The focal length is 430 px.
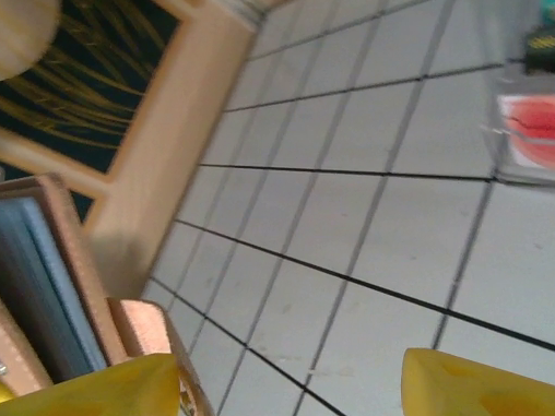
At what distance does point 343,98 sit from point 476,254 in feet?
0.84

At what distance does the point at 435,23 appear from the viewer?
1.382ft

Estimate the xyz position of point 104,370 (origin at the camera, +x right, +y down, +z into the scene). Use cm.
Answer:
(-3.3, 3.1, 8.1)

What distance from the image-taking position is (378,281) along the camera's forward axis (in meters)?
0.35

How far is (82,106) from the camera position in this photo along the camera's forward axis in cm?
69.6

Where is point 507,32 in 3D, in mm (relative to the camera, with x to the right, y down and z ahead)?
(187, -143, 350)

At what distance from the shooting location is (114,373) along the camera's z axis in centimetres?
7.9

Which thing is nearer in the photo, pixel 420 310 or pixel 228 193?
pixel 420 310

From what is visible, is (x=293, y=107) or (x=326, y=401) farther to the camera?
(x=293, y=107)

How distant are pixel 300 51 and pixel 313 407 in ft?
1.53

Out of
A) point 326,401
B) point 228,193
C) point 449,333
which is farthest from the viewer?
point 228,193

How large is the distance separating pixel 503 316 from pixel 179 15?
72.1 centimetres

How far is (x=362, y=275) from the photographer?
365mm

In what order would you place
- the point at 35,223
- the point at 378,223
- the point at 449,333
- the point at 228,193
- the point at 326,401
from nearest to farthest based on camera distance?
the point at 35,223
the point at 449,333
the point at 326,401
the point at 378,223
the point at 228,193

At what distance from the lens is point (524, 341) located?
0.25m

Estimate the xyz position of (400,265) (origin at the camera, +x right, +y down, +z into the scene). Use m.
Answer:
(0.097, 0.046, 0.339)

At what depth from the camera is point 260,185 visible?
55.0cm

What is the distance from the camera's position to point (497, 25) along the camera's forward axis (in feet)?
1.18

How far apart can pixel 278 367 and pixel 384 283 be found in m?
0.13

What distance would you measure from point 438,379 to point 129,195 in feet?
2.41

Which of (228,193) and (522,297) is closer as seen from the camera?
(522,297)

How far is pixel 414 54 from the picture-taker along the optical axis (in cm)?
42.7

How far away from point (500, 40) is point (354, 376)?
0.29 meters
